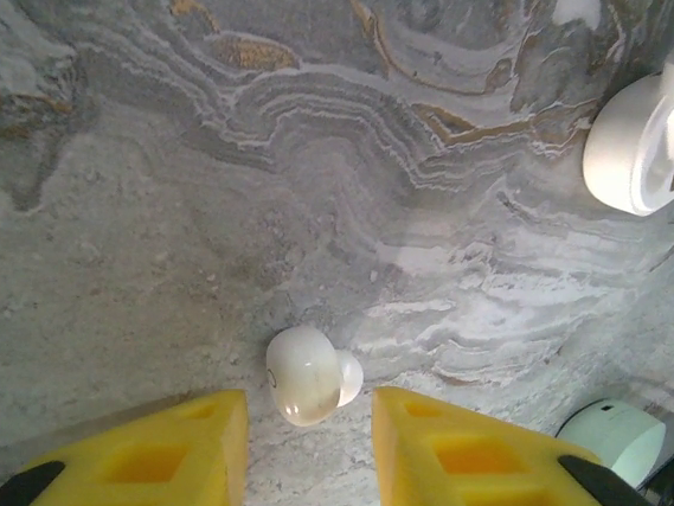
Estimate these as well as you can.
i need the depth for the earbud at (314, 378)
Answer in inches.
3.6 inches.
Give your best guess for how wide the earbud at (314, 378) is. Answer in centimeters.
1.6 centimeters.
